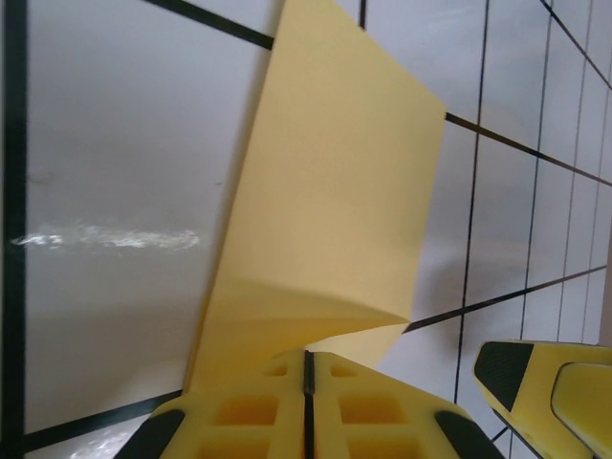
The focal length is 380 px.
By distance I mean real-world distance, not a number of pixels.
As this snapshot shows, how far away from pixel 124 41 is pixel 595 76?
43.3 cm

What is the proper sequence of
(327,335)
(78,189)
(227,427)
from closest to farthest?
1. (227,427)
2. (78,189)
3. (327,335)

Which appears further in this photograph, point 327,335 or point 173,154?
point 327,335

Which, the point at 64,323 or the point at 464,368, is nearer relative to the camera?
the point at 64,323

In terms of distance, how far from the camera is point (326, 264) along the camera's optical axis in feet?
0.438

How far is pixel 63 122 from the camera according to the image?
78mm

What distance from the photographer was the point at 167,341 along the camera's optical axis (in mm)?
97

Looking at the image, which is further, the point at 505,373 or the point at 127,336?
the point at 505,373

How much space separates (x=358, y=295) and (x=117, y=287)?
8.8 cm

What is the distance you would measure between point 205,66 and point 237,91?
0.011 metres

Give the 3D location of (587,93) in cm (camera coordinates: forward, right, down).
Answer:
(34.7, 26.3, -12.8)

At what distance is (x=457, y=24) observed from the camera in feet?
0.593

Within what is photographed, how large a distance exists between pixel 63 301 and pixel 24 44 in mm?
52

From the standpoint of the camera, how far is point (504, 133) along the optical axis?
22.8cm

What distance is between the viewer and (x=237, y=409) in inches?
2.80

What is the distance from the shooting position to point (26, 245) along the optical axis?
76mm

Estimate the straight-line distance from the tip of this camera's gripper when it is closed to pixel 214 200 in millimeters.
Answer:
51

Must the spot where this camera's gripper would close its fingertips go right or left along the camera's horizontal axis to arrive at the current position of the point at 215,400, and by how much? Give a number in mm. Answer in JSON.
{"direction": "left", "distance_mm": 17}

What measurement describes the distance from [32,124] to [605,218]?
21.79 inches

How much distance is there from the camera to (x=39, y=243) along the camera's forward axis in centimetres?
7.7

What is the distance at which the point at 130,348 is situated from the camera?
0.300 ft

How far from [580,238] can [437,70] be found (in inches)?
12.14

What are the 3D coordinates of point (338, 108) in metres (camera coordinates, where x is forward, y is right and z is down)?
(0.132, 0.012, -0.043)

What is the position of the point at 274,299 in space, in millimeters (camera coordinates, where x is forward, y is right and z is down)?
(119, -9, 21)

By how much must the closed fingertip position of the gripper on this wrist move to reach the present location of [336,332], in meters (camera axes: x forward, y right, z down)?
(0.046, 0.010, 0.003)

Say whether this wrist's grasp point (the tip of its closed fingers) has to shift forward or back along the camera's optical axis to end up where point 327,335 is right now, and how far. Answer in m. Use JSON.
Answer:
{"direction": "forward", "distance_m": 0.043}

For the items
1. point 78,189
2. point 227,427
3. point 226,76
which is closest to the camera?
point 227,427
